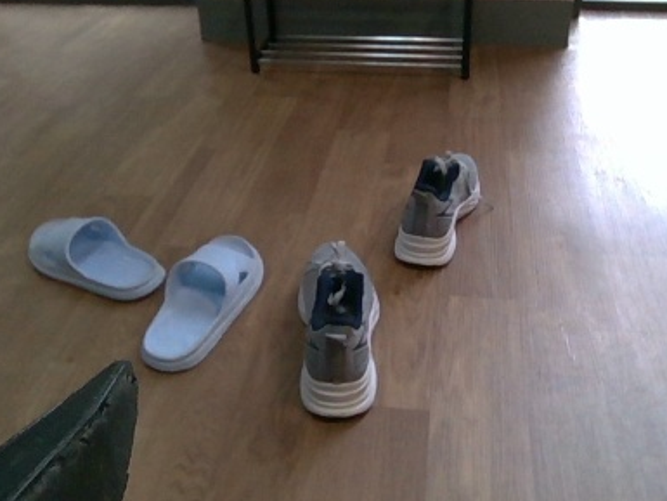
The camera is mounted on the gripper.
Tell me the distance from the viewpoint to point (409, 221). 0.98 m
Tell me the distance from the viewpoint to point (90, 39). 1.88 m
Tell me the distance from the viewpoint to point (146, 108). 1.49 m
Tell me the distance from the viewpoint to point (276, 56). 1.71 m
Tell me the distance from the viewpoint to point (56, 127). 1.43 m
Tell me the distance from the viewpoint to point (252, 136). 1.35 m
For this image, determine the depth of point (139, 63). 1.72 m
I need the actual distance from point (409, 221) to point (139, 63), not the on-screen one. 1.04 m
